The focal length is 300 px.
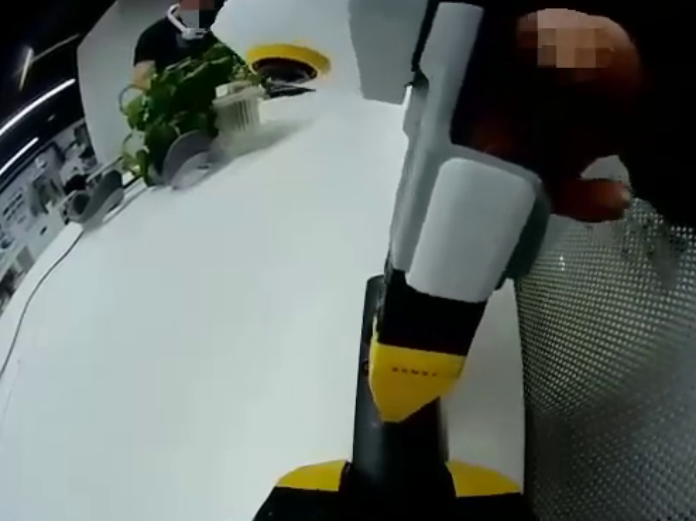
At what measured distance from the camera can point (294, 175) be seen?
37.8cm

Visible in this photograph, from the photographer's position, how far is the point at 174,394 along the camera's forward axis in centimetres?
15.2

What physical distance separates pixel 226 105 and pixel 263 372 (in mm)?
496

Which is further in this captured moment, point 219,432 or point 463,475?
point 219,432

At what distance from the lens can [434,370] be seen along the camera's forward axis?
0.077 metres

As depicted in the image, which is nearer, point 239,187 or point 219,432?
point 219,432

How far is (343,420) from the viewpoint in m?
0.130

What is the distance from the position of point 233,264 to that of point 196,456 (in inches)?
6.20

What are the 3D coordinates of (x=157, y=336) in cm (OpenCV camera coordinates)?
(-15.1, 5.0, 19.3)

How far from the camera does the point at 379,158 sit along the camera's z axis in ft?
1.283

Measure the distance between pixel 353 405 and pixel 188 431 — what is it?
0.325 ft

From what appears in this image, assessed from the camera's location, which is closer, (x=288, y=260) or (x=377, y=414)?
(x=377, y=414)

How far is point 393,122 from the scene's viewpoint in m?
0.571

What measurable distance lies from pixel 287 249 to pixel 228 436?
15.4 cm

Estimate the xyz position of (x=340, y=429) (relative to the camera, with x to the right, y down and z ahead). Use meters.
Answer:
(-0.006, 0.079, 0.126)

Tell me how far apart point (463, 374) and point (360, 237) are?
14.0 centimetres

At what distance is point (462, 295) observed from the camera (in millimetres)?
60

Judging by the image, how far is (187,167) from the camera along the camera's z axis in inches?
17.75

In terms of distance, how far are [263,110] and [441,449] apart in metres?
1.176

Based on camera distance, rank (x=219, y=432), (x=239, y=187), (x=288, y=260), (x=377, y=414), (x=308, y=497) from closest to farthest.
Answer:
(x=308, y=497) → (x=377, y=414) → (x=219, y=432) → (x=288, y=260) → (x=239, y=187)

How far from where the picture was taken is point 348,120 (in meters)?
0.617

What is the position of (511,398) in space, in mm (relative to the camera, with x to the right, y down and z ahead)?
(81, 68, 121)

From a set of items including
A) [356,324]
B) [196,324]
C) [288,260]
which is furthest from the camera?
[288,260]
